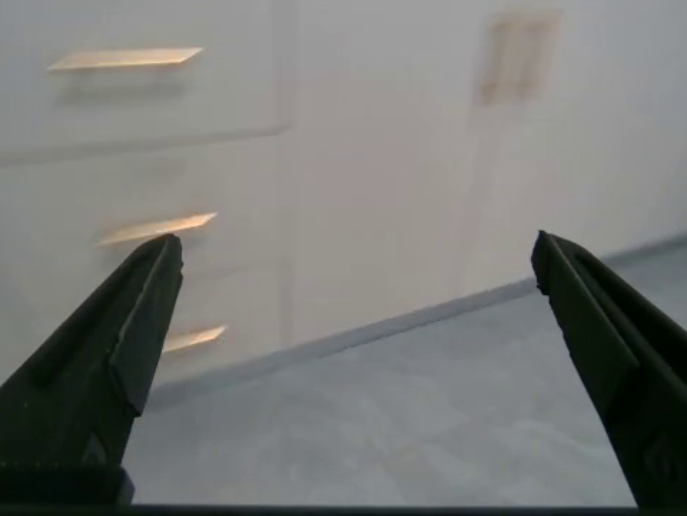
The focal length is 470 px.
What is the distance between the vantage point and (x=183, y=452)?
80.8cm

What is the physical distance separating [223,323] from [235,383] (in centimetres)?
20.4

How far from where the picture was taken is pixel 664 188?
1.233 metres

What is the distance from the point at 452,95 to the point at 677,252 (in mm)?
1039

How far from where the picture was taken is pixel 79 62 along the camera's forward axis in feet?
1.637

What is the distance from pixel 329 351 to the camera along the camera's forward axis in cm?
102.2

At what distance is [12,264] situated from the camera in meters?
0.580

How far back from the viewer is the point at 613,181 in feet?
3.631

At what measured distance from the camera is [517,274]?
113.9cm

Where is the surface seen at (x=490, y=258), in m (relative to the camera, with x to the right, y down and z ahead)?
(0.326, 0.002, 1.053)

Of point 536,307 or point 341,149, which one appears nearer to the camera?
point 341,149

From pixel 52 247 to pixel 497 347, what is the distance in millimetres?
915

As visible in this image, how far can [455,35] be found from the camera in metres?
0.701

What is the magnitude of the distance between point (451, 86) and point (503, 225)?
1.218ft

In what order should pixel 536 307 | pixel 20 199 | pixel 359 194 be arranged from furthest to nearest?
1. pixel 536 307
2. pixel 359 194
3. pixel 20 199

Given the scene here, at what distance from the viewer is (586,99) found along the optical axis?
90.8 cm

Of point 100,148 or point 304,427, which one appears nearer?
point 100,148

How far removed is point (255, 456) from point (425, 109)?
65.7 cm

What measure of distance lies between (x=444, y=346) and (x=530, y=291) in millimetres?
342

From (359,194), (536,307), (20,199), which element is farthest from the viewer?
(536,307)

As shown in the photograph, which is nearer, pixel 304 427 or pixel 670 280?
pixel 304 427

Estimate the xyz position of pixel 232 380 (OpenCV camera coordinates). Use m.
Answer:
(-0.224, 0.247, 0.927)

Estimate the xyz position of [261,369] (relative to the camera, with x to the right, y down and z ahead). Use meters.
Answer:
(-0.172, 0.230, 0.957)
